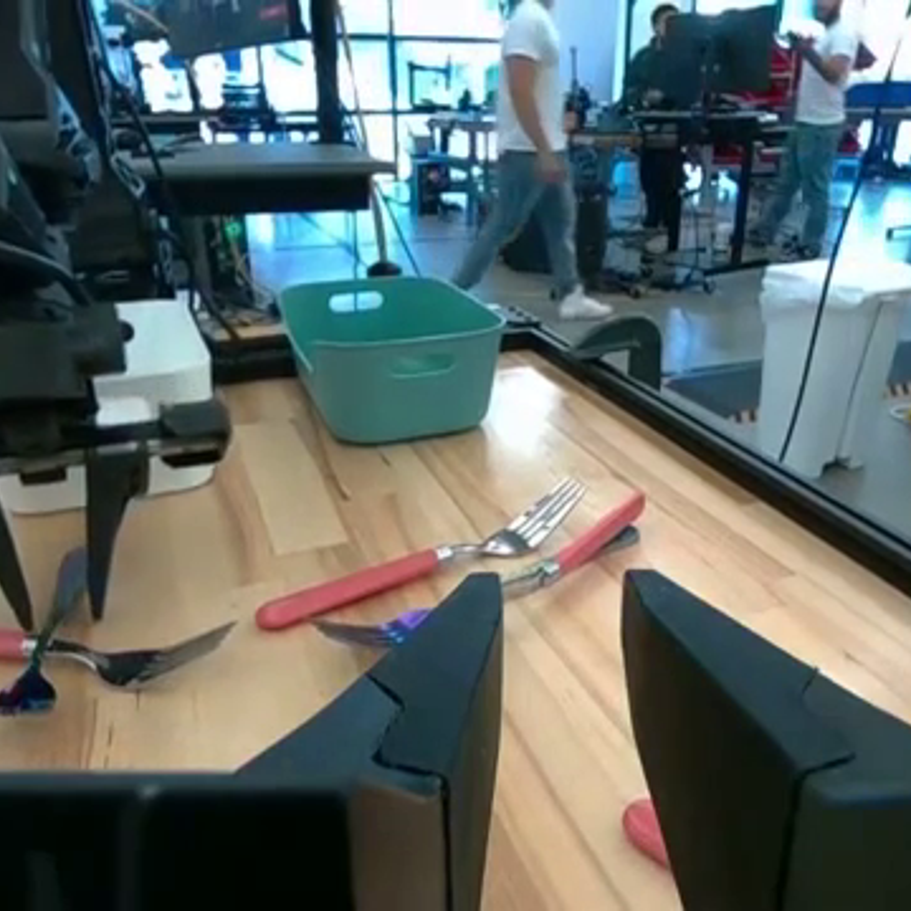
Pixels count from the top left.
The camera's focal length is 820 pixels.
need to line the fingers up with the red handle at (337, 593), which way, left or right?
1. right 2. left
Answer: 2. left
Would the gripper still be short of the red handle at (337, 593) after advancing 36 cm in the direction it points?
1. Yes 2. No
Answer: 2. No
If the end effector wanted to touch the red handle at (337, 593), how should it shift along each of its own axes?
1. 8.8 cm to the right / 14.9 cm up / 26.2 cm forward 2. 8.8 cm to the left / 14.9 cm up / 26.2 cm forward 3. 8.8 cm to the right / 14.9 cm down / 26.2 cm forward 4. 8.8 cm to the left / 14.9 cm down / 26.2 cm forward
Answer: 4. 8.8 cm to the left / 14.9 cm down / 26.2 cm forward
